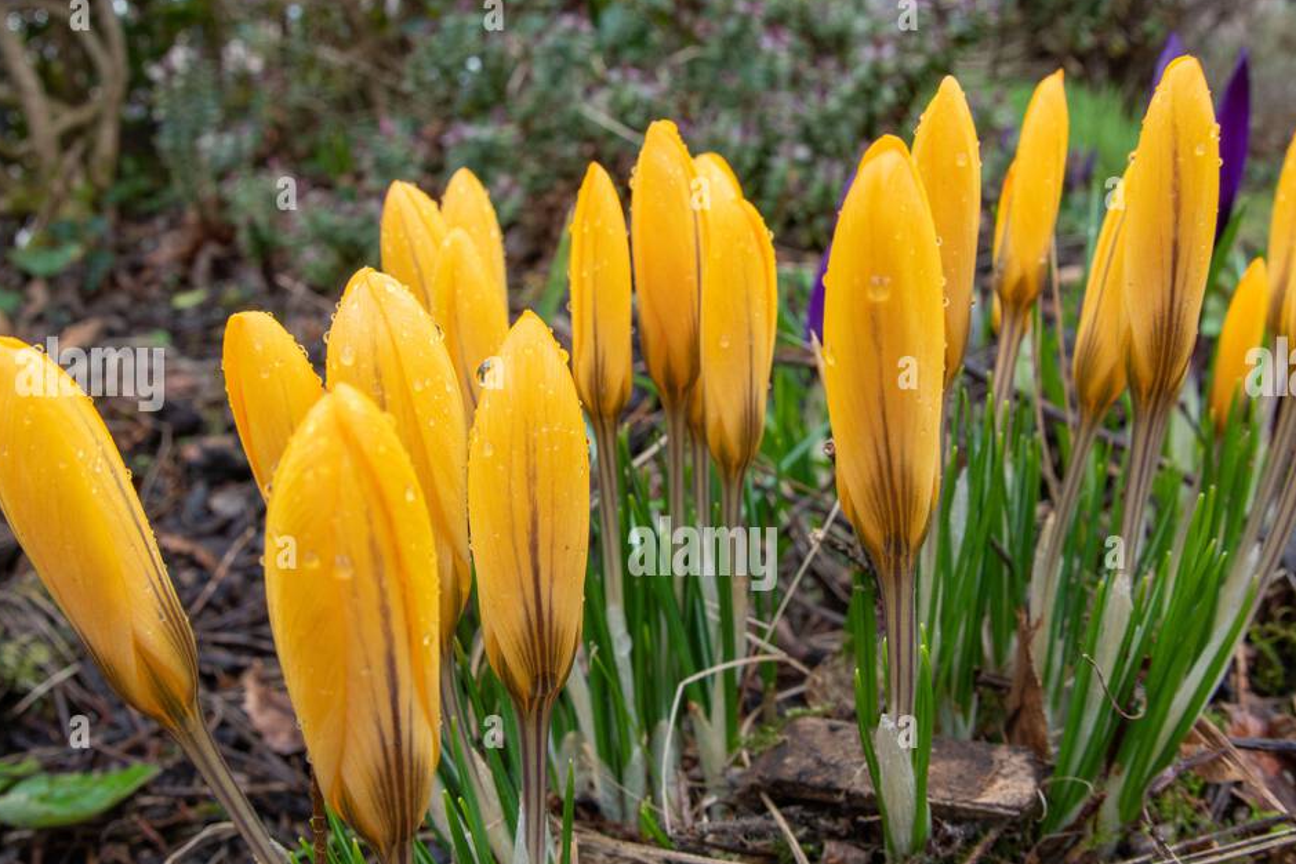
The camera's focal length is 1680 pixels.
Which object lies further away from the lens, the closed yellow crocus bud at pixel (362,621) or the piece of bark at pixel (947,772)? piece of bark
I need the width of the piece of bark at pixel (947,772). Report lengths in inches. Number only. 0.7
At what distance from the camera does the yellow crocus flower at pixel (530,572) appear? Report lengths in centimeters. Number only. 23.2
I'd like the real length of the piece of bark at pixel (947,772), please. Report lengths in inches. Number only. 1.9
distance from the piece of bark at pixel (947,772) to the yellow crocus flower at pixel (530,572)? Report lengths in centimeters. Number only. 9.6
